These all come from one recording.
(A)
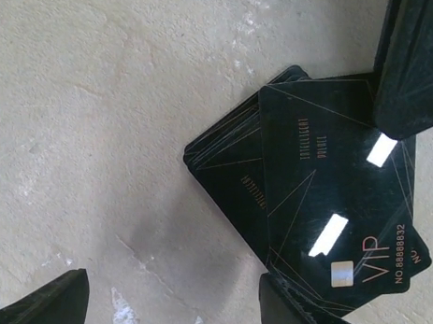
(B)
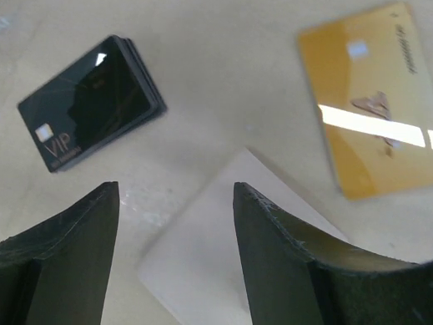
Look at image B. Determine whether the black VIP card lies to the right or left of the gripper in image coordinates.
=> left
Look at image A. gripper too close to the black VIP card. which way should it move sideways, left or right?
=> left
